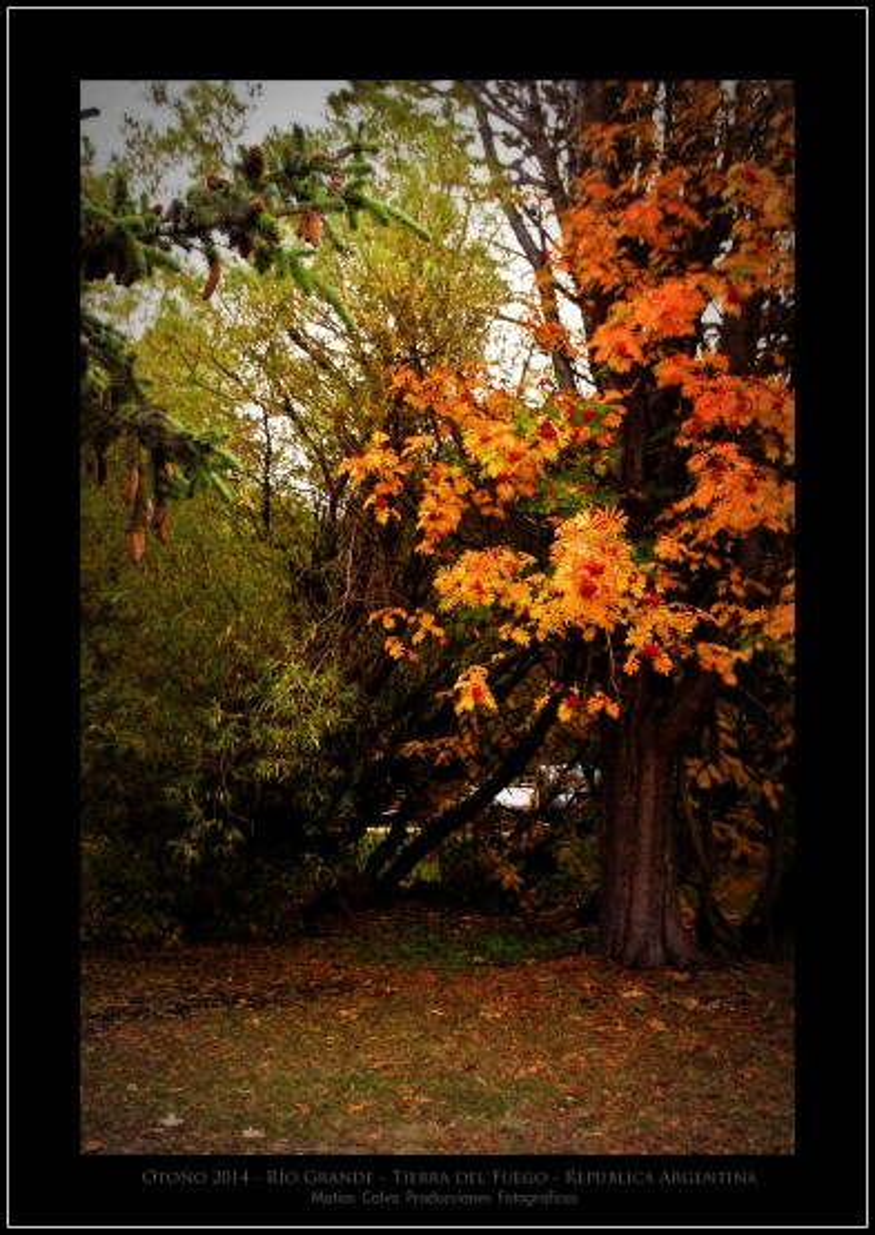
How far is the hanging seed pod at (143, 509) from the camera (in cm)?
415.6
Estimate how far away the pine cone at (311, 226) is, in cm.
423.4
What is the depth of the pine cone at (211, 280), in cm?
420.3
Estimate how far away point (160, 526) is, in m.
4.301
